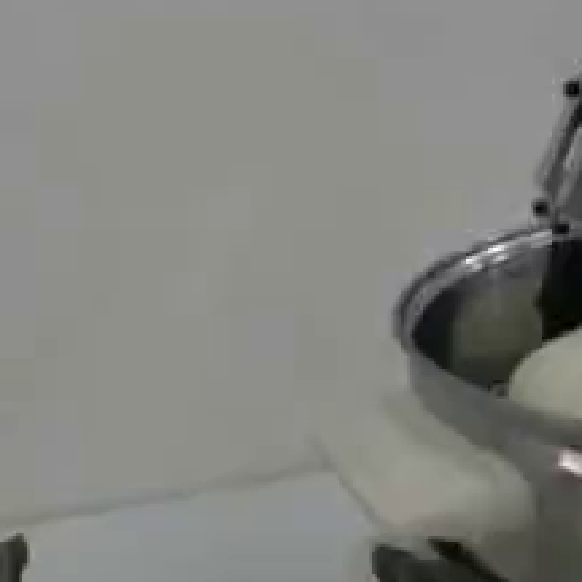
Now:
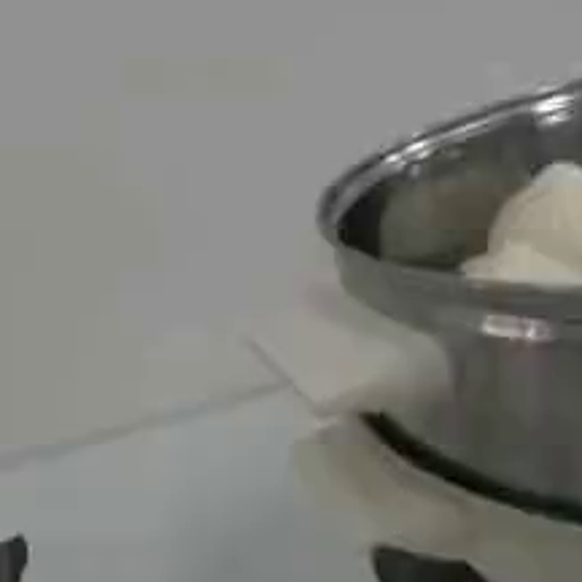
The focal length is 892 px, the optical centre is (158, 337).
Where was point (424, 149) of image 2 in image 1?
[501, 253]
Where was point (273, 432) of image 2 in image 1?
[318, 514]
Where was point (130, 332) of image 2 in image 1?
[183, 399]
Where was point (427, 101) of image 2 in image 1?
[502, 195]
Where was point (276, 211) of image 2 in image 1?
[340, 292]
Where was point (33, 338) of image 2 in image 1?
[86, 395]
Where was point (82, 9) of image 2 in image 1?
[166, 79]
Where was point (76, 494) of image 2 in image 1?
[114, 557]
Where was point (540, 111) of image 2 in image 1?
out of view
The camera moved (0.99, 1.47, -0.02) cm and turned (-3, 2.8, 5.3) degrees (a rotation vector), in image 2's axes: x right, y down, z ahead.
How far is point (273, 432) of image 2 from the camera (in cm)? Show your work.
Same point in image 1: (318, 514)
Lens distortion: small
Corrected for the turn = (318, 514) rotated by (3, -2.8, -5.3) degrees = (285, 452)
Shift in y = 452 - 432 = 20 px
Pixels from centre = 452 - 337 = 115 px
Depth = (focal length * move down - pixels from centre * move ahead) / shift = (892 * 1.47 - 115 * (-0.02)) / 20 = (1311.24 - (-2.3)) / 20 = 1313.54 / 20 = 65.7 cm
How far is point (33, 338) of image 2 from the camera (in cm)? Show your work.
Same point in image 1: (86, 395)
Lens distortion: small
Corrected for the turn = (86, 395) rotated by (3, -2.8, -5.3) degrees = (46, 357)
Shift in y = 357 - 338 = 19 px
Pixels from centre = 357 - 337 = 20 px
Depth = (focal length * move down - pixels from centre * move ahead) / shift = (892 * 1.47 - 20 * (-0.02)) / 19 = (1311.24 - (-0.4)) / 19 = 1311.64 / 19 = 69.0 cm
